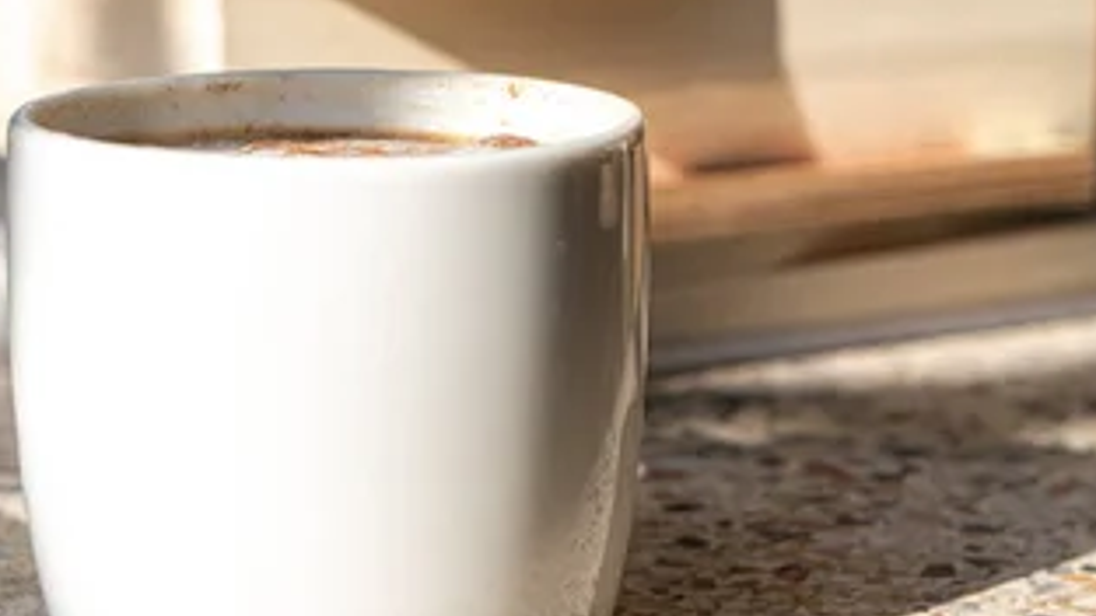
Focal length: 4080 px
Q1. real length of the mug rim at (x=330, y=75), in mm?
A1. I'd say 86 millimetres.

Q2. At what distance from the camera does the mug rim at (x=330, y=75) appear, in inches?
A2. About 23.3 inches from the camera.

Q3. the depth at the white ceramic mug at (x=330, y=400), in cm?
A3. Its depth is about 53.9 centimetres.

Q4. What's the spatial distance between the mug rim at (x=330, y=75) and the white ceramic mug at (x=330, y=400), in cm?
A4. Straight line: 6.9 centimetres.

